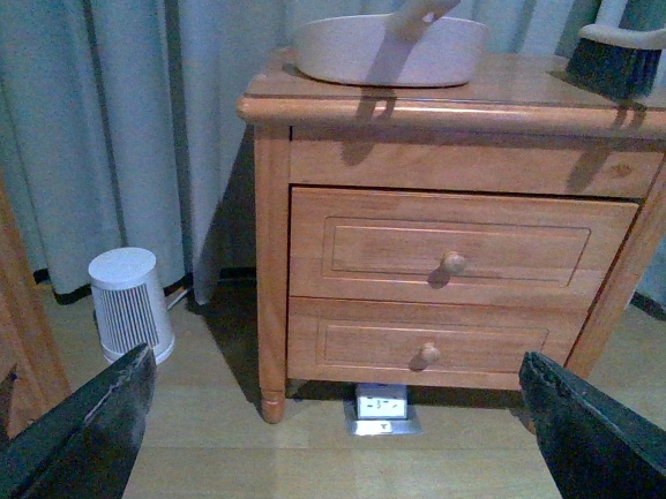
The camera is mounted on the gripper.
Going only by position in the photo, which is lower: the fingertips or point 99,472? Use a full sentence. Point 99,472 is lower in the photo.
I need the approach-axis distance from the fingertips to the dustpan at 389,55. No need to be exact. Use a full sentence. Depth-wise, along the approach, the dustpan at 389,55 lies in front of the fingers by 405 mm.
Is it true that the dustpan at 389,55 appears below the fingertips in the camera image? No.
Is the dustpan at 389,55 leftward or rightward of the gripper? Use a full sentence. To reach the dustpan at 389,55, the hand has to go right.
